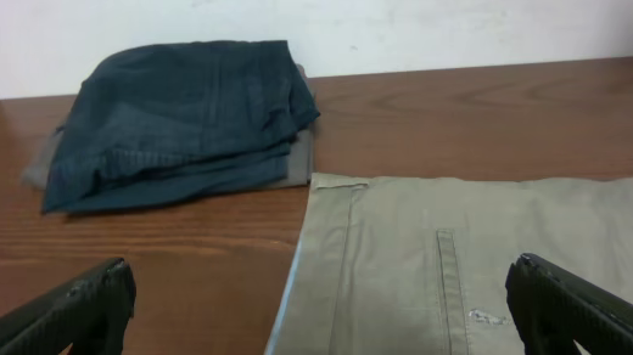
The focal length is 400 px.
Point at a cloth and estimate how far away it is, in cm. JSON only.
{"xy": [190, 112], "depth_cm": 42.7}
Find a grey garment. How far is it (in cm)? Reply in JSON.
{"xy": [412, 243], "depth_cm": 31.7}
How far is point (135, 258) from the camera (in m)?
0.327
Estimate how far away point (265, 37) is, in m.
0.571
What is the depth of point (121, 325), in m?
0.090
